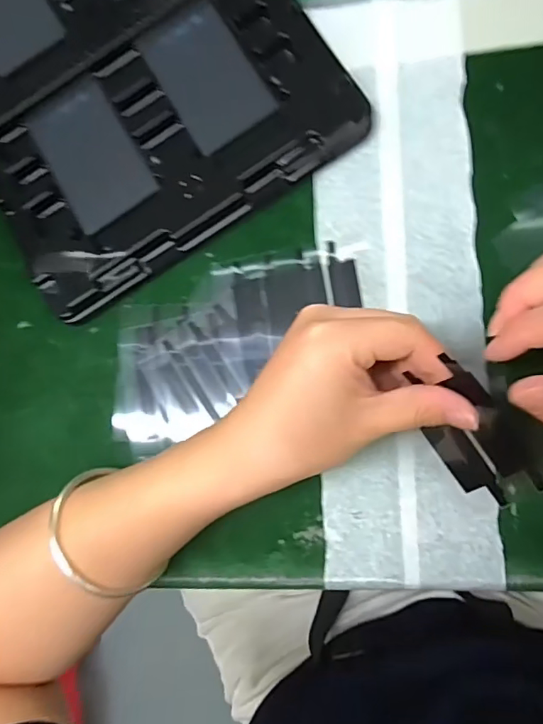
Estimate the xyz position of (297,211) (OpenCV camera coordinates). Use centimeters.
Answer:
(1.6, -8.9, 30.7)

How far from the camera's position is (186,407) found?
1.017 feet

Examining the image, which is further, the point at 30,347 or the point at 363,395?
the point at 30,347

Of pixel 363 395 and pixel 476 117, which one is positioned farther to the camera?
pixel 476 117

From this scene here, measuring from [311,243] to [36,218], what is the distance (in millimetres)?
171

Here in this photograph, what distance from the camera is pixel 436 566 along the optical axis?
0.883 feet

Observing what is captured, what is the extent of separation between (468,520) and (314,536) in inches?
3.25

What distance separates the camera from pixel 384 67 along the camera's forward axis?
0.30 metres

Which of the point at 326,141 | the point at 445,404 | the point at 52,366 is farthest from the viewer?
the point at 52,366

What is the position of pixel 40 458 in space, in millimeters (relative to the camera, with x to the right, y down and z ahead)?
(-136, 57, 321)

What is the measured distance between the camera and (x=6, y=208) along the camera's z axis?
0.33 meters

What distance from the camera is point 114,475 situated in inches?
10.69

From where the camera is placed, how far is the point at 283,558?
28.6 cm

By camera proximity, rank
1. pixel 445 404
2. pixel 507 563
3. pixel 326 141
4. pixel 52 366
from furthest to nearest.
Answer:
pixel 52 366
pixel 326 141
pixel 507 563
pixel 445 404

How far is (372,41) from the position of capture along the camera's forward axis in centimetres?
30.6

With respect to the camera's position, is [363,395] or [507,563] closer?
[363,395]

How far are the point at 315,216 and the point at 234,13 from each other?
5.25 inches

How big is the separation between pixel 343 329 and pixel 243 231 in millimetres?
129

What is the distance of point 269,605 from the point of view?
0.48 m

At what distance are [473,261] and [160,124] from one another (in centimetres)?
20.1

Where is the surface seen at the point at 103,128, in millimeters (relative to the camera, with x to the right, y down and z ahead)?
(-102, -143, 324)

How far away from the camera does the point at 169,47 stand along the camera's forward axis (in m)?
0.32

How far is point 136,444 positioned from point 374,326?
0.555 feet
